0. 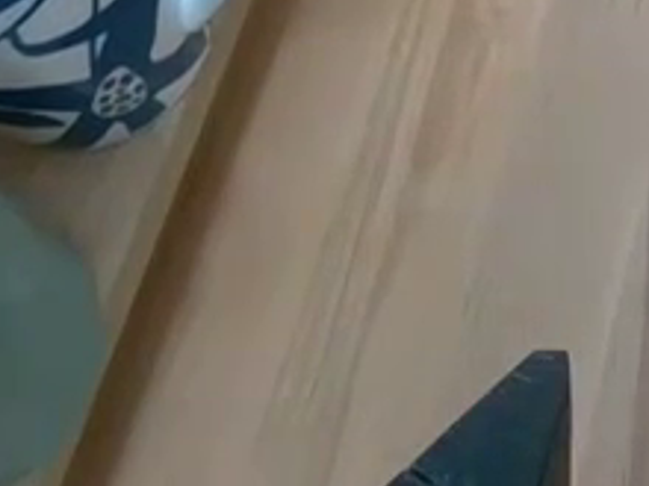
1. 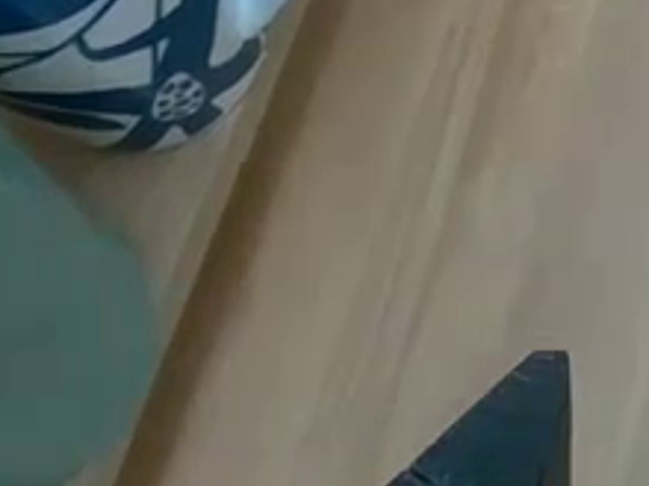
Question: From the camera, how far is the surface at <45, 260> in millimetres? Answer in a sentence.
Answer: From the look of it, the surface at <45, 260> is 197 millimeters from the camera.

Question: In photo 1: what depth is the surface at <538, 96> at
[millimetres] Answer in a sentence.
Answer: The distance between the lens and the surface at <538, 96> is 285 millimeters.

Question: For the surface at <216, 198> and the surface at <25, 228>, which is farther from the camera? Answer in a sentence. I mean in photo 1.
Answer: Measured from the camera, the farther of the surface at <216, 198> and the surface at <25, 228> is the surface at <216, 198>.

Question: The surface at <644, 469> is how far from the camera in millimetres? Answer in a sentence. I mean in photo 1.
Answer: Along the camera's viewing axis, the surface at <644, 469> is 239 millimeters out.

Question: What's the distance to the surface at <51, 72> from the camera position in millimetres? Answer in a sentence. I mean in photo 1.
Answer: The z-distance from the camera to the surface at <51, 72> is 214 millimeters.

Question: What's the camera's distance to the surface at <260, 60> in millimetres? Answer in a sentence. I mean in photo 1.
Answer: Along the camera's viewing axis, the surface at <260, 60> is 262 millimeters out.

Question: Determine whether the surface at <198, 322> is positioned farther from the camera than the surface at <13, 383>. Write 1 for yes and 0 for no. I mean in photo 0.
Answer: 1

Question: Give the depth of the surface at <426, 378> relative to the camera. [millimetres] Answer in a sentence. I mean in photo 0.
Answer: Looking through the camera, the surface at <426, 378> is about 263 millimeters away.

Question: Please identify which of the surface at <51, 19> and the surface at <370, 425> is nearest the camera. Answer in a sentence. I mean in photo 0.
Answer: Of the surface at <51, 19> and the surface at <370, 425>, the camera is closer to the surface at <51, 19>.

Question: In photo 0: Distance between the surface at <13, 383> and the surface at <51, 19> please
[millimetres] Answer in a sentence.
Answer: Taking depth into account, the surface at <13, 383> and the surface at <51, 19> are 74 millimeters apart.

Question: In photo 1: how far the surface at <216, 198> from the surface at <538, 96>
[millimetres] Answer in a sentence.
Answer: Between the surface at <216, 198> and the surface at <538, 96>, the distance is 100 millimeters.

